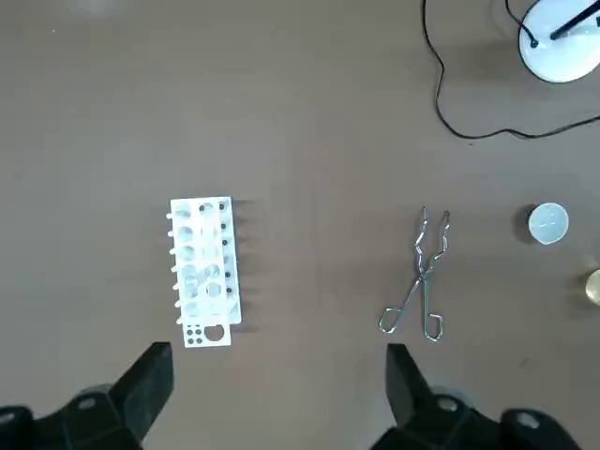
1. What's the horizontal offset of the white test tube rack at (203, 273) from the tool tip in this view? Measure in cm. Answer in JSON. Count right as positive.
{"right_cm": -14.0}
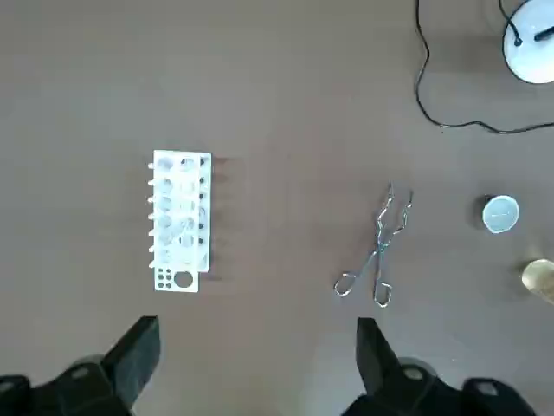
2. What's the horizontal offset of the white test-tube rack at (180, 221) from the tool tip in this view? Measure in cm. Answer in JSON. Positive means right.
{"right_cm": -14.9}
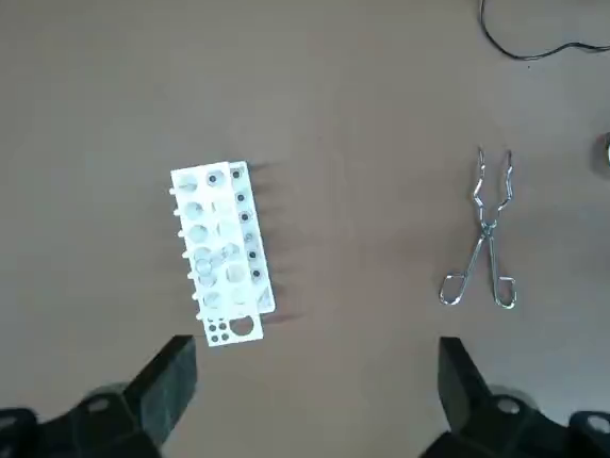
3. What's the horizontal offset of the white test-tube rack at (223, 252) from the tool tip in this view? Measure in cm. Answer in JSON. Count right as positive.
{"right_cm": -14.1}
